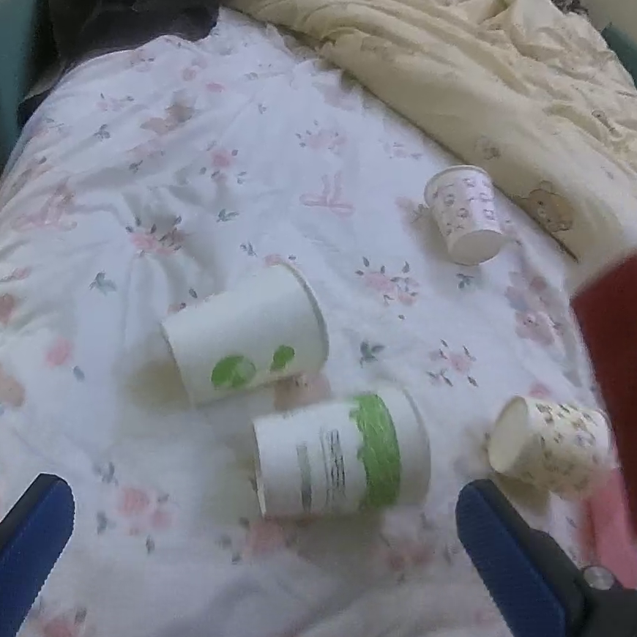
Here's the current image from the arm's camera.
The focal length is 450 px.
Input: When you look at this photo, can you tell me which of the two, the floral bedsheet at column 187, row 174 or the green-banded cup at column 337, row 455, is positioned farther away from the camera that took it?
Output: The floral bedsheet.
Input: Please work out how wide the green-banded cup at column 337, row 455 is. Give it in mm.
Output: 61 mm.
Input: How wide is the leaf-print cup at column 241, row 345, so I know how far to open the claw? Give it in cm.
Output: 5.7 cm.
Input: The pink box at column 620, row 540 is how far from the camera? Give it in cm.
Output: 22.5 cm.
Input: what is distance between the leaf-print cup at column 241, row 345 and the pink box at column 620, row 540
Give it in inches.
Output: 11.8 in.
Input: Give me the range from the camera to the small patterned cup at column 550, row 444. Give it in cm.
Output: 23.7 cm.
